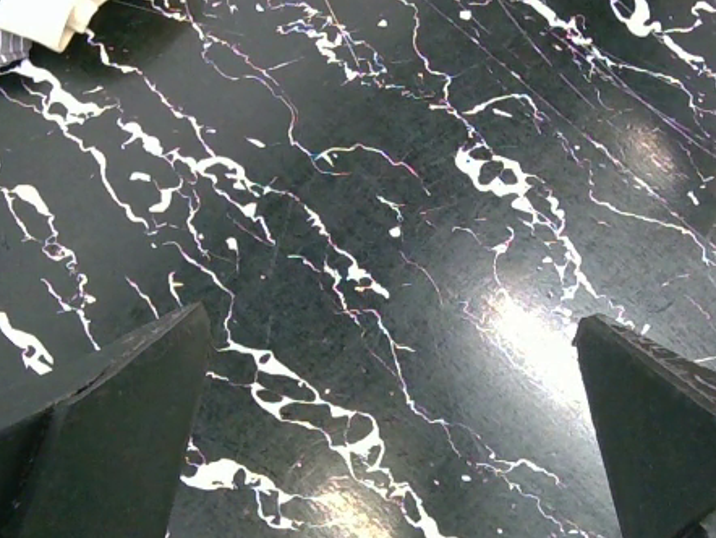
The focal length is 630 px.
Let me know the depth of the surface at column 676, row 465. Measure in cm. 9.7cm
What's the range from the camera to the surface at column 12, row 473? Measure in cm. 7.6cm
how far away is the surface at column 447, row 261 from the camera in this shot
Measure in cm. 34.0cm
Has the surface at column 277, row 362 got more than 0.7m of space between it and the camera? No
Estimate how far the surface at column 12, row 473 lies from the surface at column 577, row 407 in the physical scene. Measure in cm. 29.3cm
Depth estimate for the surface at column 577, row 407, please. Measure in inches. 12.6in
